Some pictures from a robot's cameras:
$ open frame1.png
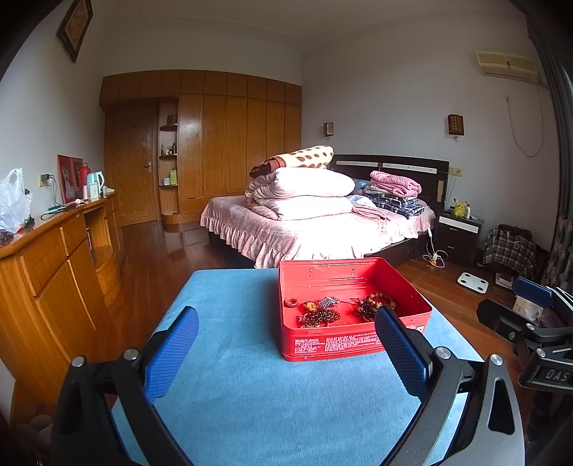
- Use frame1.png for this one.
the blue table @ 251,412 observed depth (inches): 8.2
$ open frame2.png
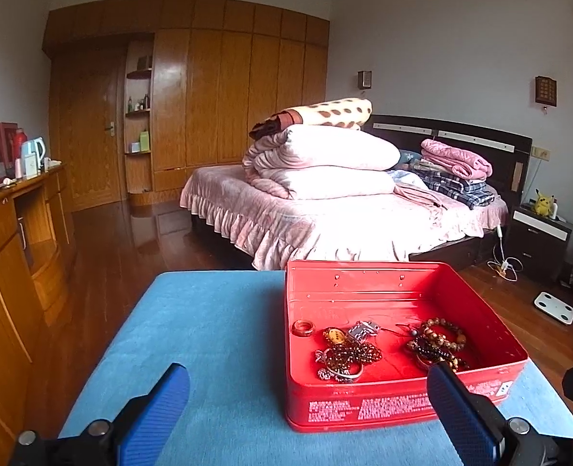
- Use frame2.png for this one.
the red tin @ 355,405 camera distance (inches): 8.1
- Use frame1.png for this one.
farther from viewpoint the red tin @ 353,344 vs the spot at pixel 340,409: red tin @ 353,344
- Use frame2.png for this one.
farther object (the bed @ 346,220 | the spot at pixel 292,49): spot at pixel 292,49
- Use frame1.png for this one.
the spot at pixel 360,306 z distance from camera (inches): 16.7
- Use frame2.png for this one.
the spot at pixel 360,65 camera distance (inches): 125.5
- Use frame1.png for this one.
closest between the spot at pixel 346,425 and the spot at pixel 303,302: spot at pixel 346,425
